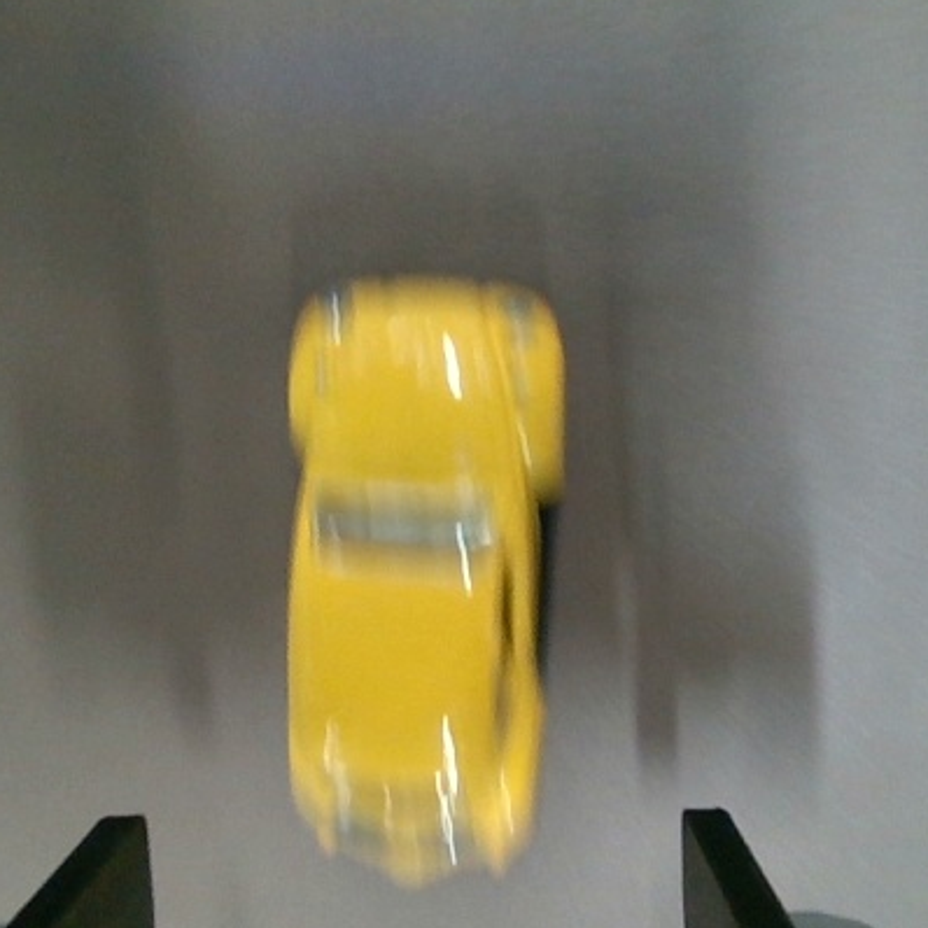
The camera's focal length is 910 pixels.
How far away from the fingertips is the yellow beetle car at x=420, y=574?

5.5 cm.

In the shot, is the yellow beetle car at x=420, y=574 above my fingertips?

Yes.

